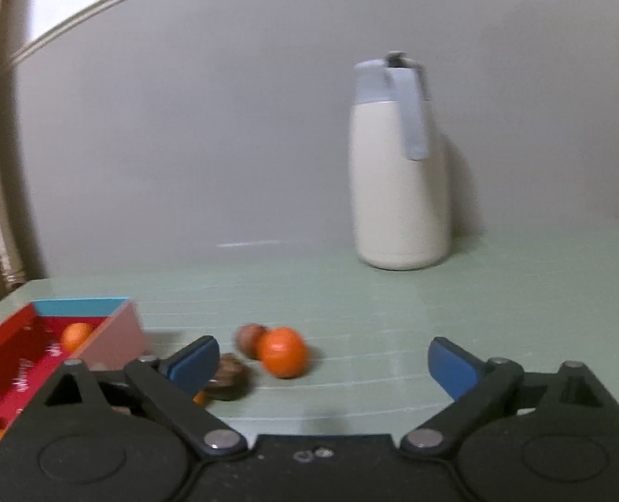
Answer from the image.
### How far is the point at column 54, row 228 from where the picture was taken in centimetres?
Approximately 60.4 cm.

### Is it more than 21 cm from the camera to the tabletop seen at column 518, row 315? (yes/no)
yes

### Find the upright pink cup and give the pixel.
I can't find the upright pink cup in this picture.

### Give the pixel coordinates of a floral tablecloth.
I can't find the floral tablecloth in this picture.

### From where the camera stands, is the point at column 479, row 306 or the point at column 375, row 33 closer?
The closer one is the point at column 479, row 306.

